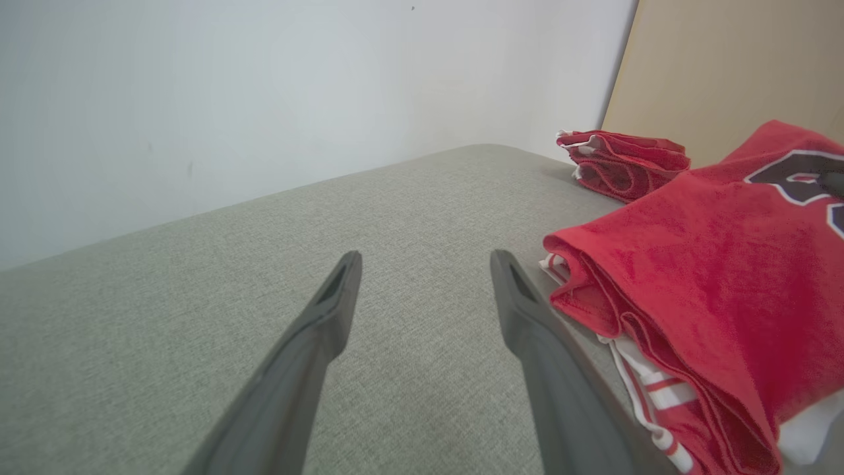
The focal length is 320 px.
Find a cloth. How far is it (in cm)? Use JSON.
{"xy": [628, 163], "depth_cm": 34.2}
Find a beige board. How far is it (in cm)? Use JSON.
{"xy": [710, 64], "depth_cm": 82.3}
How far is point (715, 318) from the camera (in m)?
0.183
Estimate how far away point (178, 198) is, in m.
0.441
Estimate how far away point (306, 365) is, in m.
0.070
